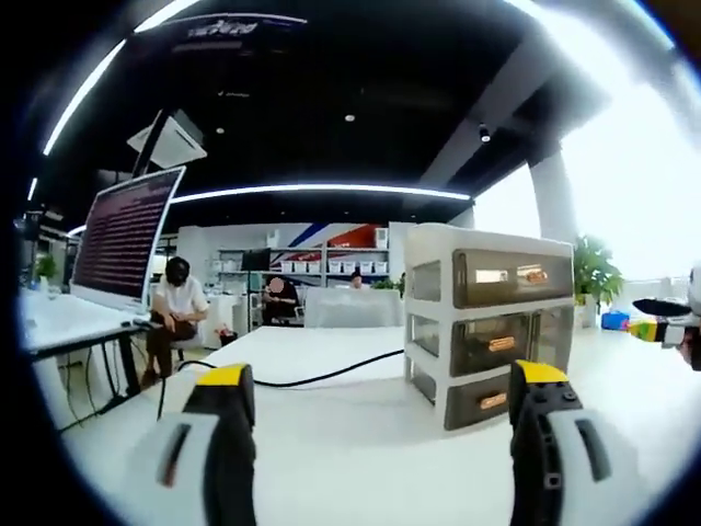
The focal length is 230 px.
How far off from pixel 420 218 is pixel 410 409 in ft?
17.833

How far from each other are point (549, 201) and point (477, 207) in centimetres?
189.5

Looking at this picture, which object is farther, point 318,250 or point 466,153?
point 318,250

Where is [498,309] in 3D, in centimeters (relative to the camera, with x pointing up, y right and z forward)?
(-4.1, 13.3, 21.8)

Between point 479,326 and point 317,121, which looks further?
point 317,121

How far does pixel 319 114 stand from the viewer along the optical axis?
219.7 cm

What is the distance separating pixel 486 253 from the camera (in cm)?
22.4

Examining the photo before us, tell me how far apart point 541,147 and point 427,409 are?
128.87 inches

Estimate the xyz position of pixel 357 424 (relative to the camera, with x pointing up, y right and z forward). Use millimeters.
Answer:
(-188, -21, 237)

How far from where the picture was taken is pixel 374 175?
12.129 ft

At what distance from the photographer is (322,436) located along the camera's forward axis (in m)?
0.205

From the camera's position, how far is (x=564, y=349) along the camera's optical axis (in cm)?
24.1

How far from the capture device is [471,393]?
0.210 metres

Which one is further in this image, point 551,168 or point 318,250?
point 318,250

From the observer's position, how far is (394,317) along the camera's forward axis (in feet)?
3.488

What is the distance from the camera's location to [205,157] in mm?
2517

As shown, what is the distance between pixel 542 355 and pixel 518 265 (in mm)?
131
